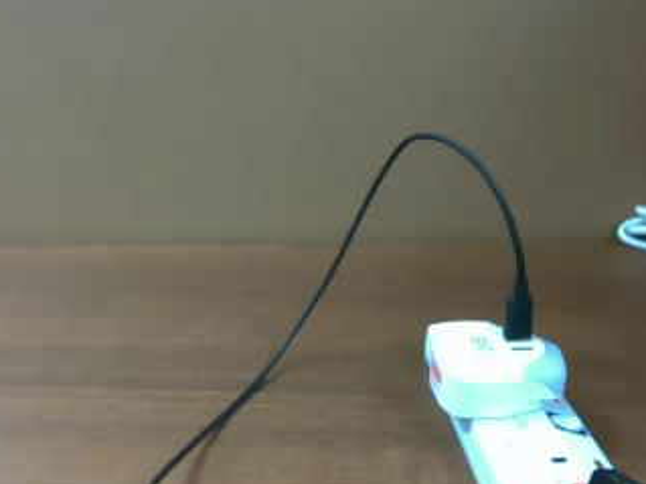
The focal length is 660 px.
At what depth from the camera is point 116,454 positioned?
36.0 centimetres

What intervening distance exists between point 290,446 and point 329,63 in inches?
13.22

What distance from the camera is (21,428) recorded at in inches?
14.85

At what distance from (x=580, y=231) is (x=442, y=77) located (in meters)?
0.206

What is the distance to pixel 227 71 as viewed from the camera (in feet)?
1.867

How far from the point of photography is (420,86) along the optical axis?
584mm

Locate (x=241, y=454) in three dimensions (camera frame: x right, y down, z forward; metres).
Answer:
(-0.046, 0.120, 0.363)

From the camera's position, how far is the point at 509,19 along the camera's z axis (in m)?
0.564

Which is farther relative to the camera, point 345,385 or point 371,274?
point 371,274

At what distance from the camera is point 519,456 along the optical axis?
1.095 ft

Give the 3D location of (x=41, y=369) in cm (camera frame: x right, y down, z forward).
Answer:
(-19.4, 8.8, 43.3)

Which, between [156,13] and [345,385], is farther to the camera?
[156,13]

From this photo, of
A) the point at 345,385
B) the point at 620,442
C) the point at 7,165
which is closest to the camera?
the point at 620,442

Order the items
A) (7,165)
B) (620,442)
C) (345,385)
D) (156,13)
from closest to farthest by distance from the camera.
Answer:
(620,442), (345,385), (156,13), (7,165)

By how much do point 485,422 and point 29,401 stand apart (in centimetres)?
27.8

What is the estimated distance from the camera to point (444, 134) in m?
0.603

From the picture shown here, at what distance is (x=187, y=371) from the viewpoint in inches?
17.20

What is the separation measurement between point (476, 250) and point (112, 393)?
0.358 m

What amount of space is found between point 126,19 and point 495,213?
1.235 ft

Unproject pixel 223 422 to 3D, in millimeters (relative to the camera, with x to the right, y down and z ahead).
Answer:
(-60, 108, 389)

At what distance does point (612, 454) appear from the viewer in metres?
0.377

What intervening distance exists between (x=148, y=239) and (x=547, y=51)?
39.7 cm

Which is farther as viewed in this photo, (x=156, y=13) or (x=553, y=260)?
(x=553, y=260)
